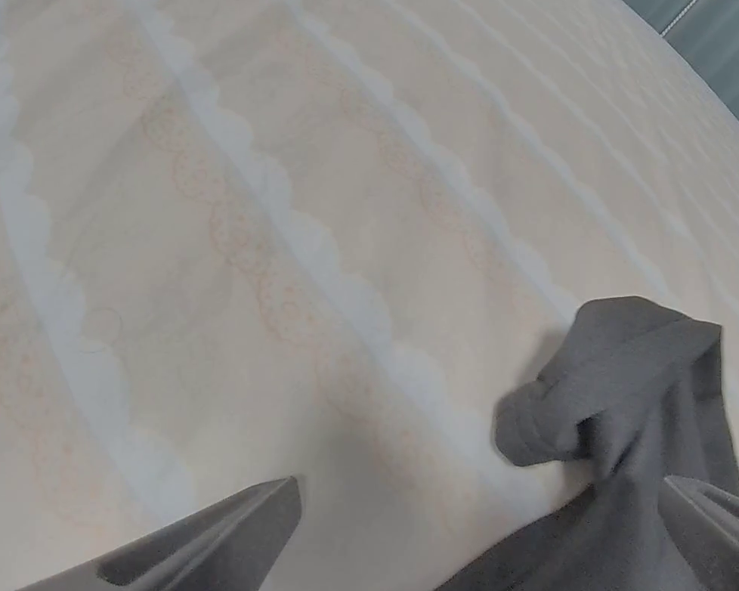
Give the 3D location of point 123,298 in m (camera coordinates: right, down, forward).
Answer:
(-0.071, 0.001, 0.108)

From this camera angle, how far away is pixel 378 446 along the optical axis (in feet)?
0.356

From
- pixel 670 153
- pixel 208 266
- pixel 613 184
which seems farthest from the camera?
pixel 670 153

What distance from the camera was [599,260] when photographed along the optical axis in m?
0.170

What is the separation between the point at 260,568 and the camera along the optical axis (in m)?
0.078

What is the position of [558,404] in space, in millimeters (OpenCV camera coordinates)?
(52, 32, 100)

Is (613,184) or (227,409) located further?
(613,184)

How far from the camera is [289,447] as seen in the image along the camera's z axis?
0.103m

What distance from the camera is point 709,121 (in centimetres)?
41.3

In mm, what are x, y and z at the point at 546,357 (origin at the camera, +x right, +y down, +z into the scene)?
(66, 24, 136)

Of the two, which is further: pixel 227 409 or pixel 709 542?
pixel 227 409

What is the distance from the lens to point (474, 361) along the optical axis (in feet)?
0.420

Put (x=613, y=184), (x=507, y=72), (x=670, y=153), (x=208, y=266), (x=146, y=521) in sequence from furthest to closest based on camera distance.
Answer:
(x=670, y=153), (x=507, y=72), (x=613, y=184), (x=208, y=266), (x=146, y=521)

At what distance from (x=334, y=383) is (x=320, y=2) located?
0.710ft

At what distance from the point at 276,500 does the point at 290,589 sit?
0.082 ft

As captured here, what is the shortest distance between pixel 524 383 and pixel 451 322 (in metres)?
0.033

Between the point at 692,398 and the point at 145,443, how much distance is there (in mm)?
183

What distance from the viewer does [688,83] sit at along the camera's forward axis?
487mm

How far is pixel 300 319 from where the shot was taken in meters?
0.120

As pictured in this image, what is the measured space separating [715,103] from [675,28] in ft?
1.750

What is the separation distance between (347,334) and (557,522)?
0.295 ft

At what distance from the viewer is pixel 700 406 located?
0.379 ft

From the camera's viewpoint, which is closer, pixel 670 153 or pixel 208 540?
pixel 208 540
